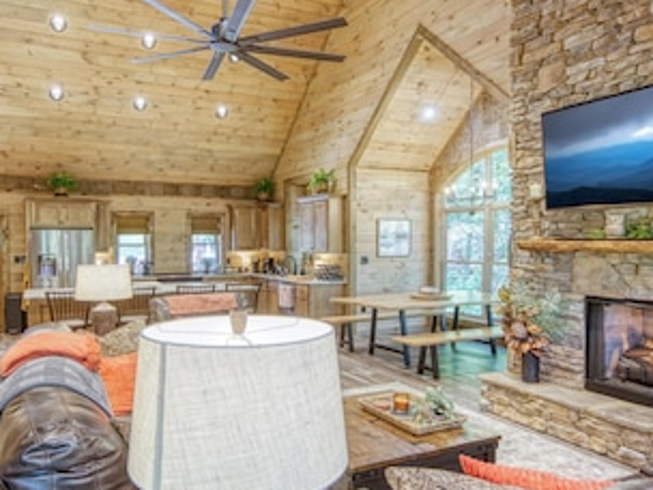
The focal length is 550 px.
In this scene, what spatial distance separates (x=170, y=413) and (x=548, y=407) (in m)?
4.11

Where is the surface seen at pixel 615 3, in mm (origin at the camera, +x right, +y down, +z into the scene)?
(2053, -1747, 4154)

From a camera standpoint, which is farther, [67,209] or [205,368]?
[67,209]

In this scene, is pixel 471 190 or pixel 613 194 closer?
pixel 613 194

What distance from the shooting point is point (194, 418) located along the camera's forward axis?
853mm

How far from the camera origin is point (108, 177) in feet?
28.8

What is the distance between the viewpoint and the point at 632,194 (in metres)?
4.07

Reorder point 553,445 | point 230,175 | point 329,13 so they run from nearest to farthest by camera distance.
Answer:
point 553,445 → point 329,13 → point 230,175

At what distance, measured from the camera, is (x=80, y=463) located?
5.11 feet

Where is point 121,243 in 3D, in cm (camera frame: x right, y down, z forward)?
(-359, -2, 912)

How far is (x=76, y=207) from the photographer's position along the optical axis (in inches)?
331

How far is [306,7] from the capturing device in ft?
23.5

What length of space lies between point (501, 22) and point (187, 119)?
4.60 m

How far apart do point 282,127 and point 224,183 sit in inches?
63.8

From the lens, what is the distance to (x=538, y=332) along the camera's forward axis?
4.61 m

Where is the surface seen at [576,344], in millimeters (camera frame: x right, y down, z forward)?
(1929, 783, 4502)

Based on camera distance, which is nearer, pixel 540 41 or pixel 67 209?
pixel 540 41

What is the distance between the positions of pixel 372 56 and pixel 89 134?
425 cm

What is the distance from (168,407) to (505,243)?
297 inches

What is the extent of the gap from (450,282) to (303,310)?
235 cm

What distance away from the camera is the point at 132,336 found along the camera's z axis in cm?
454

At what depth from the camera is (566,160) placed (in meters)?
4.45

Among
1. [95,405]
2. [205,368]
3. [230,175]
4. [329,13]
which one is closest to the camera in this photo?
[205,368]
